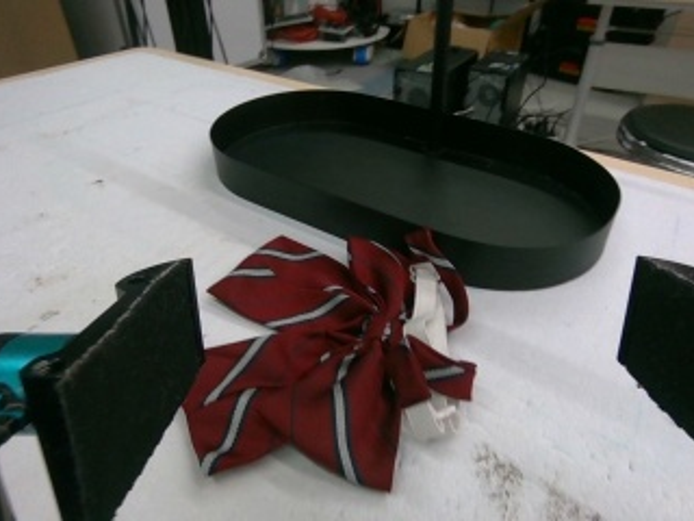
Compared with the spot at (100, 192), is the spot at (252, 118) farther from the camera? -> Yes.
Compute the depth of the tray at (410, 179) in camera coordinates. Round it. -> About 14 inches.
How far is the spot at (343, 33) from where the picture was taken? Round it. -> About 111 inches.
